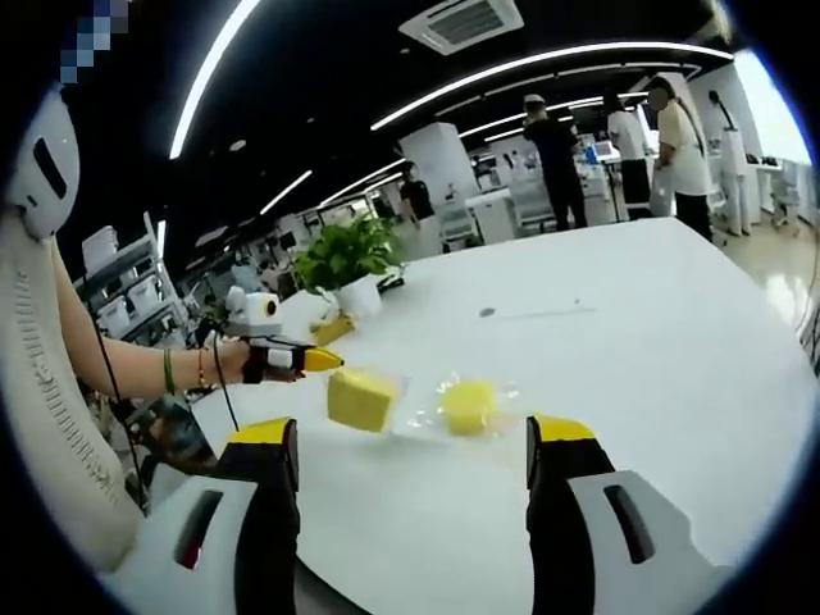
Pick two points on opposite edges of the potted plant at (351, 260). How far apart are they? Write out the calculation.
Physical span ≈ 27.7 cm
Endpoints: (333, 292), (376, 219)
Span in the image = √((376 - 333)² + (292 - 219)²) = 85 px
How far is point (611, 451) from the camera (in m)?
0.204
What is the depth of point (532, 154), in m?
4.767
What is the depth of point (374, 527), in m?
0.235
